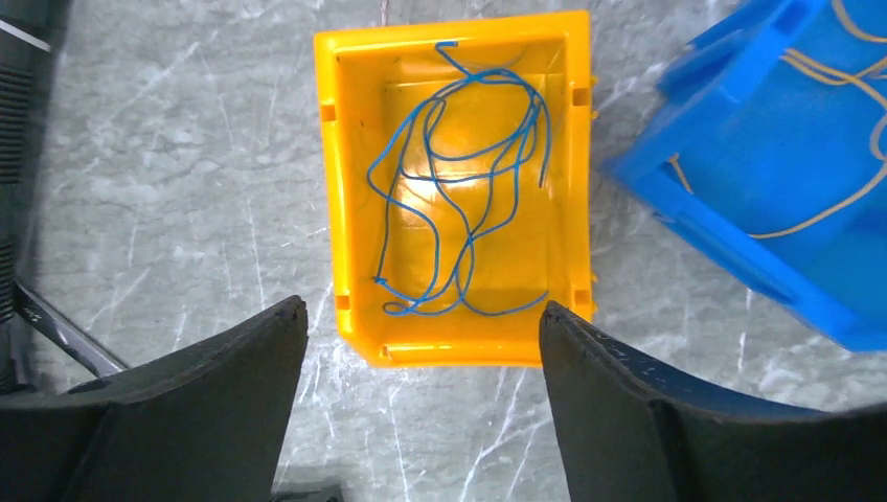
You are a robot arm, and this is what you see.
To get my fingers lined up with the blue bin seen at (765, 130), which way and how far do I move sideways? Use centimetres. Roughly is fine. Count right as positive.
19
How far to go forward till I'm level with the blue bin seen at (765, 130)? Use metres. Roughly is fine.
0.13
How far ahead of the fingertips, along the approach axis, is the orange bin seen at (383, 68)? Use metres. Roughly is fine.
0.13
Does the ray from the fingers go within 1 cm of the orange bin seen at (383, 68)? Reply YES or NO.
NO.
